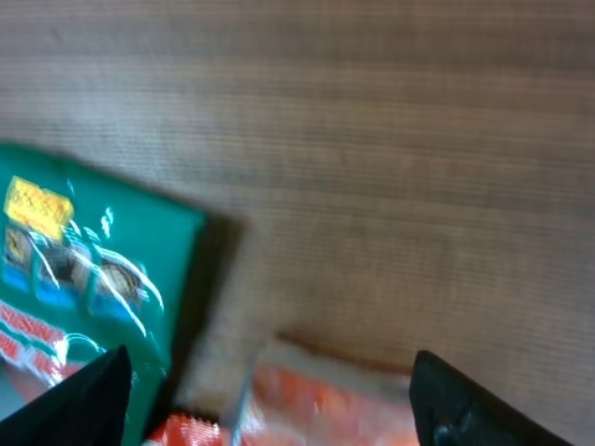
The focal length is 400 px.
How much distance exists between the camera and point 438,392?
0.082 meters

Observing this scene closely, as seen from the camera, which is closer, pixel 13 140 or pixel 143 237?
pixel 143 237

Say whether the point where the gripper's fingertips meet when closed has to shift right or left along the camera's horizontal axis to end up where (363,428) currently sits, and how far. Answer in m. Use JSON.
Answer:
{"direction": "right", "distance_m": 0.028}

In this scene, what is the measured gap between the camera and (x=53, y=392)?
68mm

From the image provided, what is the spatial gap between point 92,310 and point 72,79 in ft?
0.286

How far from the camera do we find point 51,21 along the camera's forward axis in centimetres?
14.5

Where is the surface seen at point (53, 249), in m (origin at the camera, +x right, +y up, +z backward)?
(-0.076, -0.008, -0.119)

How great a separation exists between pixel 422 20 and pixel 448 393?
10.9cm

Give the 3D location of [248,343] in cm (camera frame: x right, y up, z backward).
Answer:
(-1.7, -4.1, -13.5)

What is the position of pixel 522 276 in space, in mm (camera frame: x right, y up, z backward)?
(67, -16, -125)

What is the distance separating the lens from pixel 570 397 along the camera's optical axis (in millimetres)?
123

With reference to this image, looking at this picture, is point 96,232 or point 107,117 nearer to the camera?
point 96,232

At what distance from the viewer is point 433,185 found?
0.128 m

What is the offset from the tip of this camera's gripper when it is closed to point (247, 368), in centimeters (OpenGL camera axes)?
(-1.0, -1.5, -4.0)

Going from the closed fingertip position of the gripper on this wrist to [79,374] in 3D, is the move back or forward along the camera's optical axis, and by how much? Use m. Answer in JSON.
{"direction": "back", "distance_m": 0.021}

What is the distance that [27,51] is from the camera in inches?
5.77

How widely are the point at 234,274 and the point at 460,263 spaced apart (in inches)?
2.84

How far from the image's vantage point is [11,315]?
0.122 metres

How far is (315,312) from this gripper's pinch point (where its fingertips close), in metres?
0.040

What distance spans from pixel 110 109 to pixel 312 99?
0.242 feet

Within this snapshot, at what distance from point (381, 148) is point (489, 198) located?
0.118 ft

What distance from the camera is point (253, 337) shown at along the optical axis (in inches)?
5.31

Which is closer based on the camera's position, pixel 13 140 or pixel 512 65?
pixel 512 65

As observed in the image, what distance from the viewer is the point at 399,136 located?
0.425 ft

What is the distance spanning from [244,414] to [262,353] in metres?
0.022
